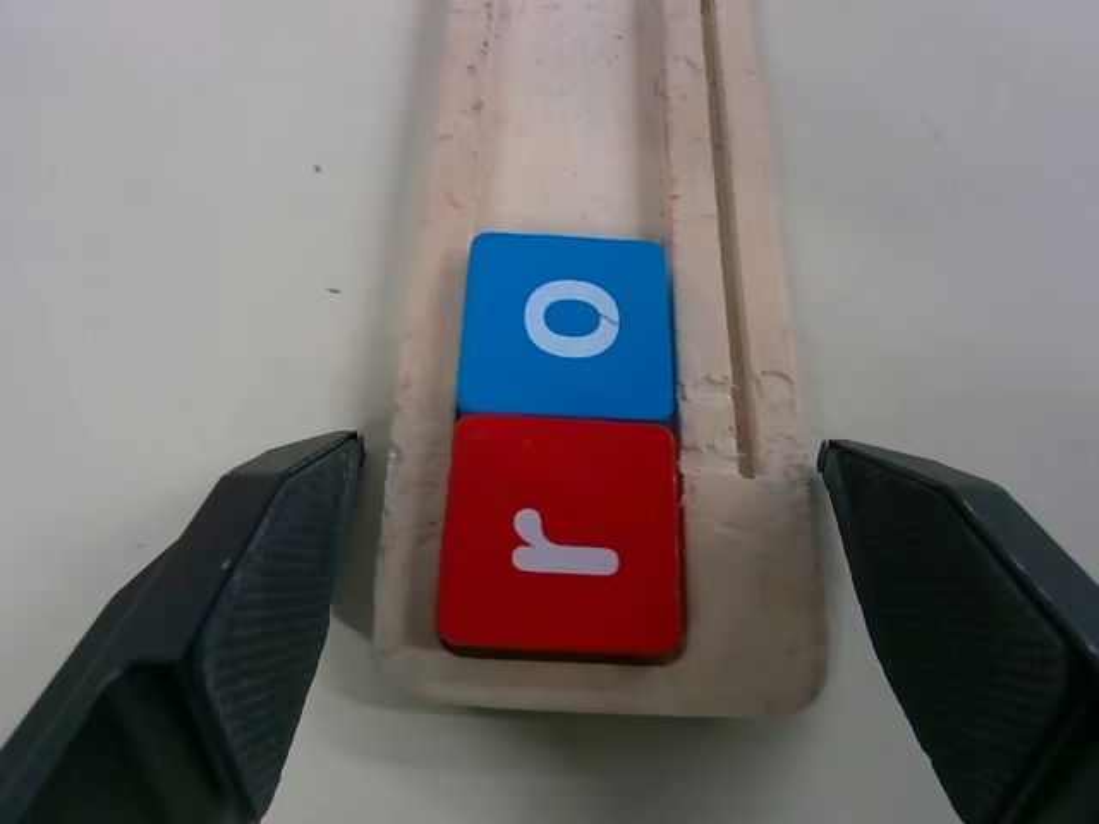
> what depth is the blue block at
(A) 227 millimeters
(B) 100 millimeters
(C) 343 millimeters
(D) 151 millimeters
B
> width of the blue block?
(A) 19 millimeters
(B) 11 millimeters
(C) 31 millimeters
C
